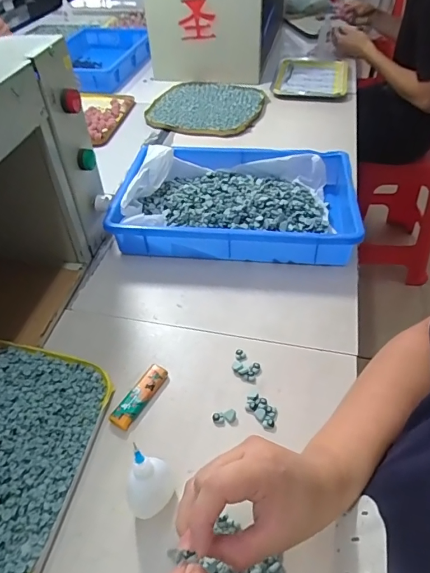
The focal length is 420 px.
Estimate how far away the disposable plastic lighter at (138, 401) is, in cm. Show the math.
Edge pixels: (162, 367), (115, 426)
True size ~ 8.3 cm
Apparent size = sqrt((162 - 115)**2 + (426 - 367)**2) = 75 px
Distance = focal length * true size / apparent size = 420 * 8.3 / 75 = 46.5 cm
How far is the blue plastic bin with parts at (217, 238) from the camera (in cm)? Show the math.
Edge pixels: (107, 212), (364, 225)
True size ~ 41.8 cm
Apparent size = sqrt((364 - 107)**2 + (225 - 212)**2) = 257 px
Distance = focal length * true size / apparent size = 420 * 41.8 / 257 = 68.3 cm
